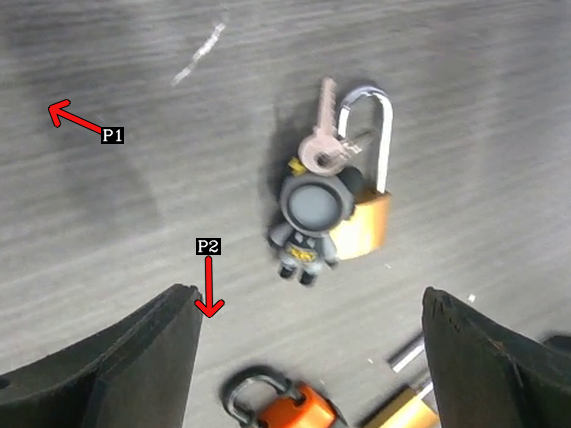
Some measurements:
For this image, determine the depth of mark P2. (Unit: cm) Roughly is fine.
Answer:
21 centimeters
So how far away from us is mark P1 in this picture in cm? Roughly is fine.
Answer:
14 centimeters
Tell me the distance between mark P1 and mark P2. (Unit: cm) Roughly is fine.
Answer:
11 centimeters
